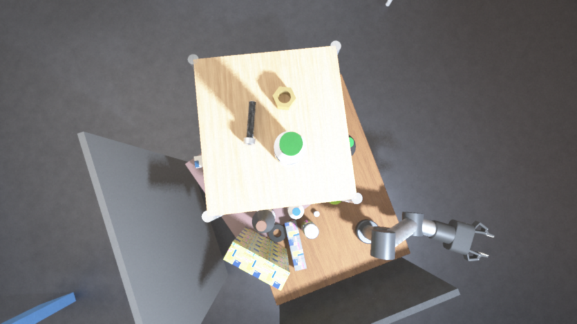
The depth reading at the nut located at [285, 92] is 445 mm.
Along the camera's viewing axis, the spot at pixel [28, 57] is 1961 mm out.
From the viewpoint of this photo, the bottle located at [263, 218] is 876 mm away.
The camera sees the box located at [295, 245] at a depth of 1063 mm.
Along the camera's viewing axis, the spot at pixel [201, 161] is 1084 mm out.
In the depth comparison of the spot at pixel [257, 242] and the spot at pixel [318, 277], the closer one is the spot at pixel [257, 242].
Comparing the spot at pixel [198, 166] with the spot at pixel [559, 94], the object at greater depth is the spot at pixel [559, 94].
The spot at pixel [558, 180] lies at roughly 2023 mm from the camera.
